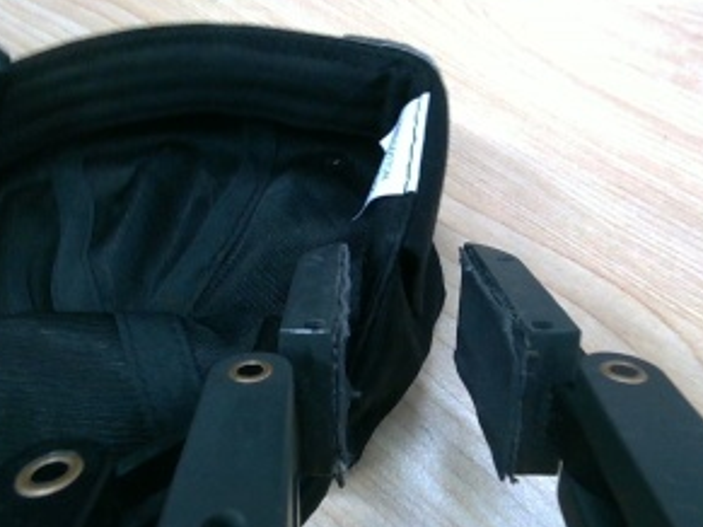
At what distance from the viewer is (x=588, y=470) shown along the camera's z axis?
65 millimetres

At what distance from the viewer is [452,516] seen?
130 millimetres

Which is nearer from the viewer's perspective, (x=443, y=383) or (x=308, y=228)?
(x=443, y=383)

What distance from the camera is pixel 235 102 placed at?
18.7 centimetres

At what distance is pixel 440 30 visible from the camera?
9.39 inches

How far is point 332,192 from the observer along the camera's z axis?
0.19 m

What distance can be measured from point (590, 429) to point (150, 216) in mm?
169

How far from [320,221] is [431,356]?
0.198ft

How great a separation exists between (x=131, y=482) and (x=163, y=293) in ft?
0.40

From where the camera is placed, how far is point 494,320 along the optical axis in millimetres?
83

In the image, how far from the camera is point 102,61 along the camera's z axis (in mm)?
184

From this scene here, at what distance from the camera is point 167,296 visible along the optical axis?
0.575 ft

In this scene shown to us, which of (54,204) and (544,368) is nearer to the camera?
(544,368)

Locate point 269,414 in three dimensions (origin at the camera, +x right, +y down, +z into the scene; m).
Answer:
(-0.009, 0.017, 0.061)

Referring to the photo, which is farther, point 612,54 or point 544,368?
point 612,54

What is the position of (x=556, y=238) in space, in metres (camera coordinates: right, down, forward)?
(0.067, -0.008, 0.170)
